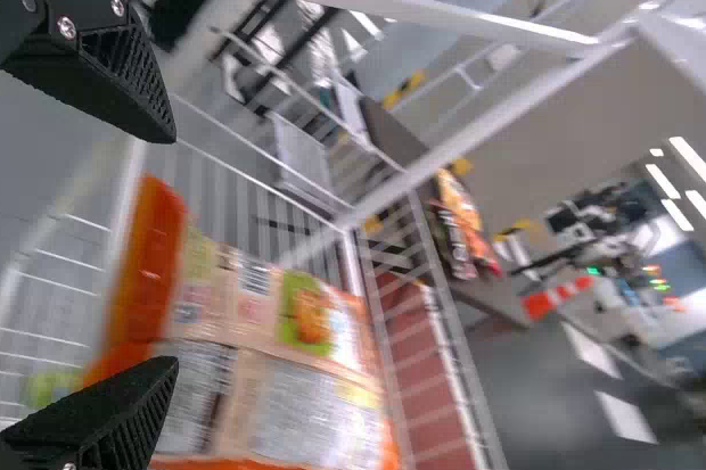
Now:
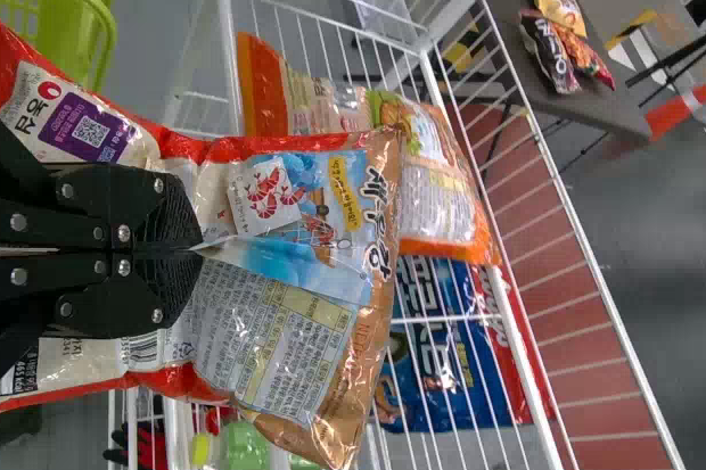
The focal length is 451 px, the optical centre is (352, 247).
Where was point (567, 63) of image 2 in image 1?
[465, 252]
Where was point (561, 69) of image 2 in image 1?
[459, 257]
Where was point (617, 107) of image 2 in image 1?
[502, 295]
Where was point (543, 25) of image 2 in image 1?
[447, 216]
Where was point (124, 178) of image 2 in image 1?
moved
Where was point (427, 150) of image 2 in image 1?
[338, 353]
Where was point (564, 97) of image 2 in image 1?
[459, 281]
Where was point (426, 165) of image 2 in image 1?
[334, 372]
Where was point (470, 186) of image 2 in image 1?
[381, 395]
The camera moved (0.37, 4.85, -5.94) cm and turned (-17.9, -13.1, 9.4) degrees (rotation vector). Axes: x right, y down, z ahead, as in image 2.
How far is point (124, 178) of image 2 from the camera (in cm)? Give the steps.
In image 1: it moved, so can't triangulate
Depth ~ 13.3 cm
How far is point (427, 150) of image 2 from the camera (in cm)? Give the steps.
In image 1: (338, 353)
Lens distortion: small
Corrected for the turn = (338, 353) rotated by (17.9, 13.1, -9.4) degrees = (448, 203)
Shift in y = 203 - 150 = 53 px
Pixels from centre = 203 - 247 = -44 px
Depth = (focal length * move down - pixels from centre * move ahead) / shift = (451 * 4.85 - (-44) * (-5.94)) / 53 = (2187.35 - 261.36) / 53 = 1925.99 / 53 = 36.3 cm
